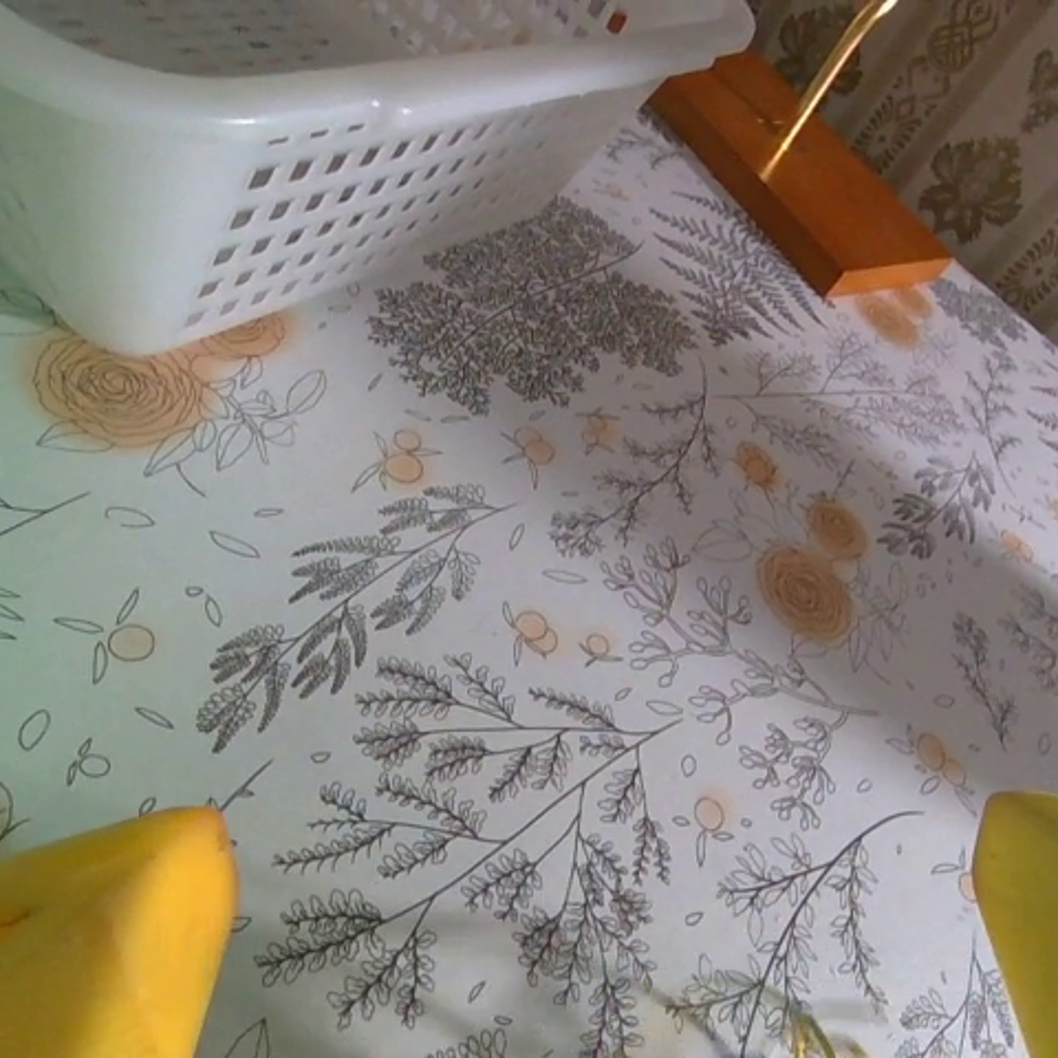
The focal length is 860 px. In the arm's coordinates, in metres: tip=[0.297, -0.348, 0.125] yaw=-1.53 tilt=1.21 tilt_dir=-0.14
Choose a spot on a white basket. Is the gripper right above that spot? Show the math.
White basket: at (186, 166)
Going straight down, the gripper lands at: (376, 1032)
Offset right in the image ≈ -0.076 m
Offset up in the image ≈ 0.120 m
Image right, in the arm's axes = (cos(yaw), sin(yaw)) = (cos(-1.53), sin(-1.53)) = (0.041, -0.999)
Image up, in the arm's axes = (-sin(yaw), cos(yaw)) = (0.999, 0.041)
Move = offset right * image right + offset up * image up = -0.076 * (0.041, -0.999) + 0.120 * (0.999, 0.041) = (0.117, 0.081) m
New position = tip + move = (0.297, -0.348) + (0.117, 0.081) = (0.414, -0.267) m
Length of the move = sqrt(0.117^2 + 0.081^2) = 0.142 m
Lined up (within 0.02 m)? 0.142 >= 0.02, so no
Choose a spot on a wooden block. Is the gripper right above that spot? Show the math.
Wooden block: at (840, 225)
Going straight down, the gripper lands at: (376, 1032)
Offset right in the image ≈ 0.179 m
Offset up in the image ≈ 0.378 m
Image right, in the arm's axes = (cos(yaw), sin(yaw)) = (cos(-1.53), sin(-1.53)) = (0.041, -0.999)
Image up, in the arm's axes = (-sin(yaw), cos(yaw)) = (0.999, 0.041)
Move = offset right * image right + offset up * image up = 0.179 * (0.041, -0.999) + 0.378 * (0.999, 0.041) = (0.385, -0.163) m
New position = tip + move = (0.297, -0.348) + (0.385, -0.163) = (0.682, -0.511) m
Length of the move = sqrt(0.385^2 + (-0.163)^2) = 0.418 m
Lined up (within 0.02 m)? 0.418 >= 0.02, so no
